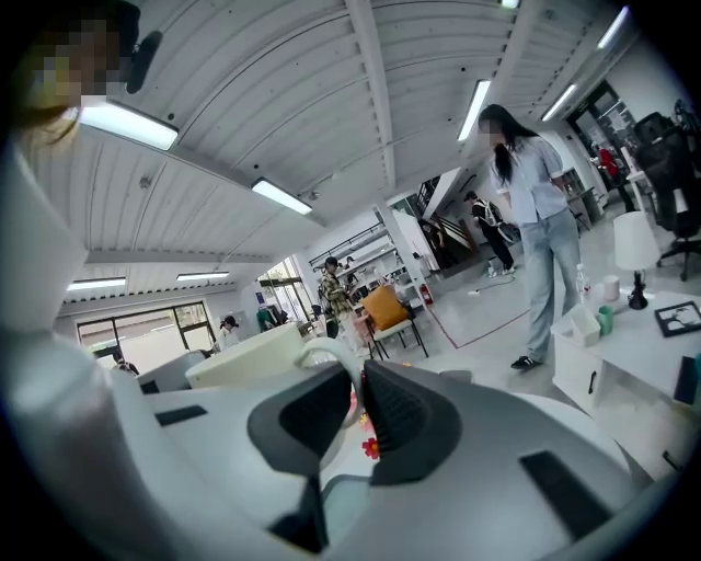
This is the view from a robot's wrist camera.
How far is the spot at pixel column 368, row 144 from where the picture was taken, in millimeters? 2178 mm
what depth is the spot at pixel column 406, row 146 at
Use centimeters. 249.3 cm
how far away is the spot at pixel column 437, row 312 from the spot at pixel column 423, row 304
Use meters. 0.477 m
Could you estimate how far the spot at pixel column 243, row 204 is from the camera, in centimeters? 221.0 cm
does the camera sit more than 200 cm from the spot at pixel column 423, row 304 Yes
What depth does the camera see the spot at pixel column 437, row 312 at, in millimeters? 2775 mm
